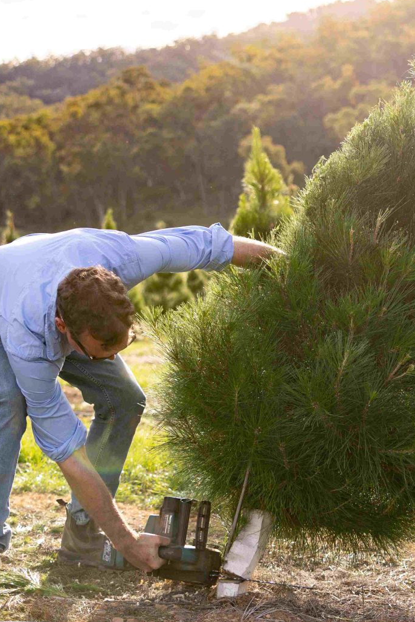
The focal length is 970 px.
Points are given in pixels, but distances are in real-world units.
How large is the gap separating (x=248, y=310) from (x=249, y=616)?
1299mm

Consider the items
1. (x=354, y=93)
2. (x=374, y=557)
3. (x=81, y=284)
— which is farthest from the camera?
(x=354, y=93)

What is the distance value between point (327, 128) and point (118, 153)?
46.6ft

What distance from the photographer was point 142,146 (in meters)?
65.7

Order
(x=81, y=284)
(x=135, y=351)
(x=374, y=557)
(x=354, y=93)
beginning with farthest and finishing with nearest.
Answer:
(x=354, y=93) → (x=135, y=351) → (x=374, y=557) → (x=81, y=284)

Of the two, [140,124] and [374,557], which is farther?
[140,124]

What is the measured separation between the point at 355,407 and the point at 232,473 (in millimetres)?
645

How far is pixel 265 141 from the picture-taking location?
193 ft

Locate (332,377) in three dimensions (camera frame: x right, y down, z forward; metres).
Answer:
(0.51, 0.26, 4.00)

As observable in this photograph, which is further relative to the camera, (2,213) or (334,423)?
(2,213)

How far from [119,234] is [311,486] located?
54.2 inches

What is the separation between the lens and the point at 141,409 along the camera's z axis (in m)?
5.03

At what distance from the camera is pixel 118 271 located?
420 cm

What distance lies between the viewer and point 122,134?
66.9m

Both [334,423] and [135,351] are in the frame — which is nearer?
[334,423]

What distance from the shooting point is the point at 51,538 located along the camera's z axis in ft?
18.7

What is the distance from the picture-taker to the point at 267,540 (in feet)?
15.0

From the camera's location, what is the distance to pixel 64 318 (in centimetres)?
383

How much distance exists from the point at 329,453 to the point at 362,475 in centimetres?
16

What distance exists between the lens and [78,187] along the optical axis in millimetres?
67174

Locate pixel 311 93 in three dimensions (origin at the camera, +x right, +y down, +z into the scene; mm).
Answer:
(7431, -15546, 68182)

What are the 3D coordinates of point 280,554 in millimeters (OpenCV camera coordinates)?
(379, 1257, 5218)

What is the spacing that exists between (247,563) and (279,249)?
143 centimetres
